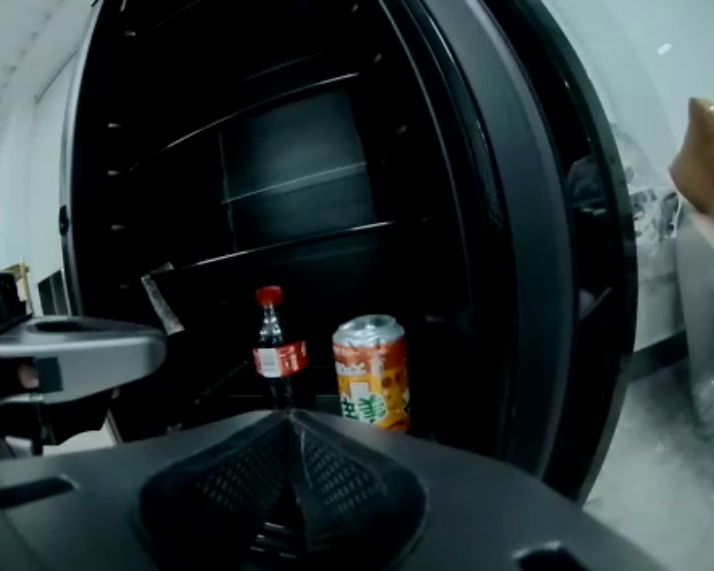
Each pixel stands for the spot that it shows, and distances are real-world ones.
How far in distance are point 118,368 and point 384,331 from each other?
0.589 feet

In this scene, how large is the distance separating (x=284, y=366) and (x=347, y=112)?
43.8 centimetres

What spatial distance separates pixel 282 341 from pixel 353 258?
224mm

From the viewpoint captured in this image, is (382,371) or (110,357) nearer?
(110,357)

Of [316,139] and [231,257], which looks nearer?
[231,257]

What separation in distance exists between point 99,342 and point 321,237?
168mm

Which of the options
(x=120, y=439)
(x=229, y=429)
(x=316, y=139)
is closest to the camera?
(x=229, y=429)

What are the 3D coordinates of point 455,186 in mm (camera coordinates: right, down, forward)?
(52, -51, 123)

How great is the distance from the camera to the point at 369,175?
0.404 m

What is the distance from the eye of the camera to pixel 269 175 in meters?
0.417

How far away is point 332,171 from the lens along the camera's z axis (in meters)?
0.411

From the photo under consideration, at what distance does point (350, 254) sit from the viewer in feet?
1.389

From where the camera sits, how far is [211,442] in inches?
2.21

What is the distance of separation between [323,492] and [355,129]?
48.4cm

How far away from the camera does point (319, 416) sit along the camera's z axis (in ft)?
0.297

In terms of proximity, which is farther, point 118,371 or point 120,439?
point 120,439

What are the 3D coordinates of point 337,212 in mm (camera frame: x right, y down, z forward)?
(-31, -128, 418)

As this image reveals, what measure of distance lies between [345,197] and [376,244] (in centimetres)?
9.7

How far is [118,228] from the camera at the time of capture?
18.6 centimetres

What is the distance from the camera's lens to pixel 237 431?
6.8 cm

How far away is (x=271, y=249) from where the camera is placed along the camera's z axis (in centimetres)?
20.2

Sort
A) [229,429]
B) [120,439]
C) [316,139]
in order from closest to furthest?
1. [229,429]
2. [120,439]
3. [316,139]

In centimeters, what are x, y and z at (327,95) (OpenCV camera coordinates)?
(-3.8, -35.9, 39.8)
